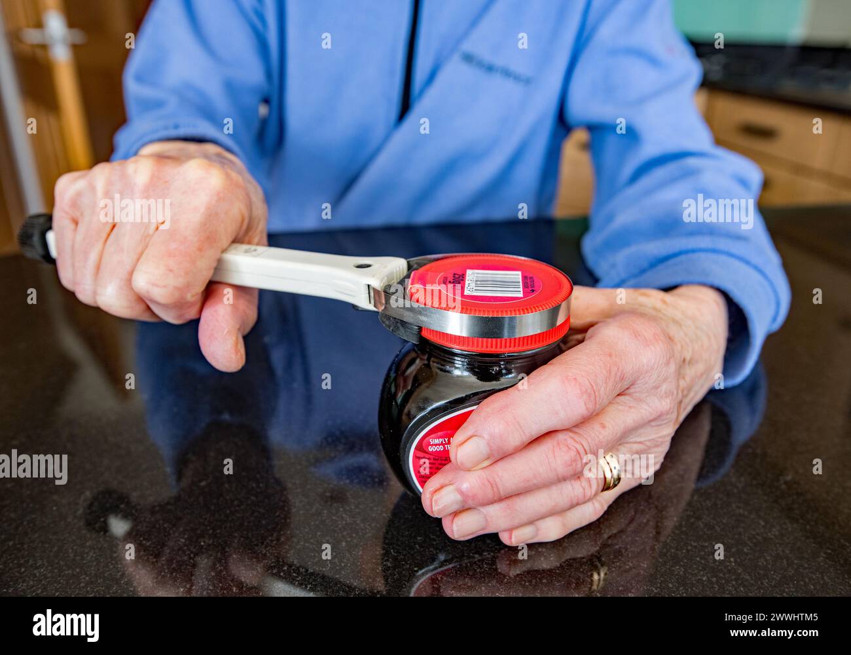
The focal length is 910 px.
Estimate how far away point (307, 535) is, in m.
0.367
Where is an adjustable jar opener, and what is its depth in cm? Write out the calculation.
Position in the image: (345, 286)
Opposite edges: (22, 226), (558, 325)
Span in pixels = √((558 - 22)² + (325 - 226)²) = 545 px
Real span ≈ 22.4 cm
Distance from the camera = focal length · real span / span in pixels = 910 · 22.4 / 545 = 37.4 cm
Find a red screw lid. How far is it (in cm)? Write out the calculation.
Position in the image: (490, 297)
Opposite edges: (408, 289), (563, 301)
Span in pixels = √((563 - 408)² + (301 - 289)²) = 155 px
Real span ≈ 5.9 cm
Distance from the camera = focal length · real span / span in pixels = 910 · 5.9 / 155 = 34.6 cm
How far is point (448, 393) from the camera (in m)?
0.341
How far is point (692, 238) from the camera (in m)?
0.477
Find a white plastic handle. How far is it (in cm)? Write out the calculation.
Position in the image: (300, 271)
Opposite edges: (48, 248), (400, 278)
Span in pixels = √((400 - 48)² + (278 - 248)²) = 353 px
Real span ≈ 14.7 cm
Distance from the camera = focal length · real span / span in pixels = 910 · 14.7 / 353 = 37.9 cm
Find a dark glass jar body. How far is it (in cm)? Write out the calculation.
Position in the image: (442, 400)
Opposite edges: (383, 448), (562, 339)
Span in pixels = √((562 - 383)² + (448 - 339)²) = 210 px
Real span ≈ 8.0 cm
Distance from the camera = focal length · real span / span in pixels = 910 · 8.0 / 210 = 34.7 cm
